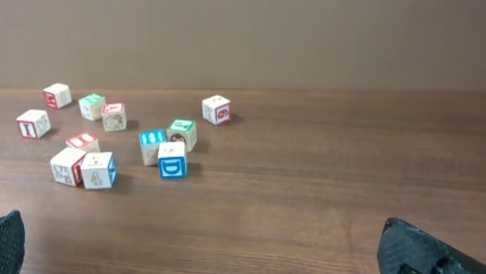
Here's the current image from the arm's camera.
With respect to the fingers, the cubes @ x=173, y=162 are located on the left.
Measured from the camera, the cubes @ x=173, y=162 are 16 in away.
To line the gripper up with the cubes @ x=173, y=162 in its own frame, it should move 1 in left and 6 in down.
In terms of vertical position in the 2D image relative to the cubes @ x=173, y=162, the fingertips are further down.
